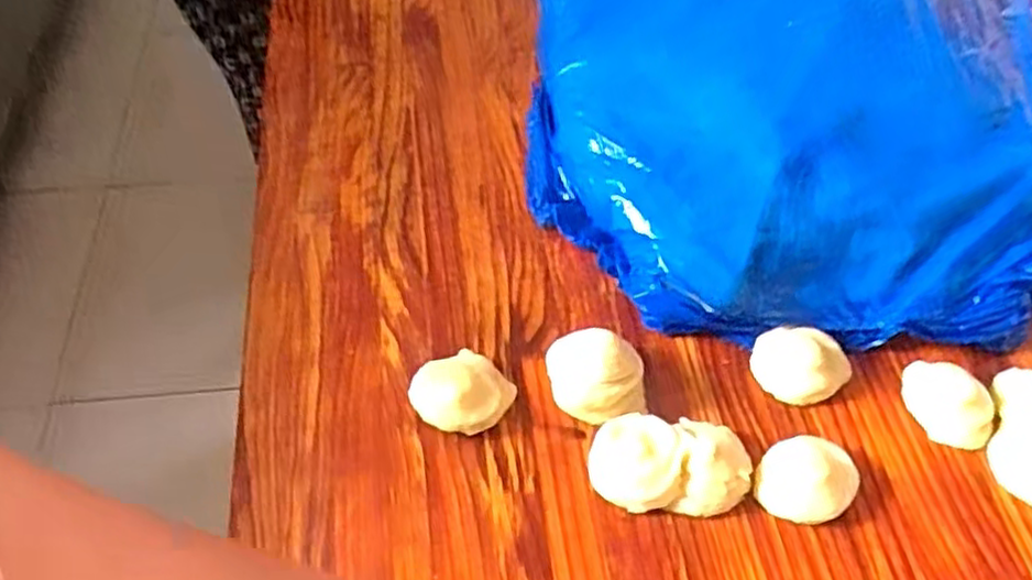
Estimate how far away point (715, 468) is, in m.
0.646
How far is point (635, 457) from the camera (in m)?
0.646
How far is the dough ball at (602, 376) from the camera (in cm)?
70.4
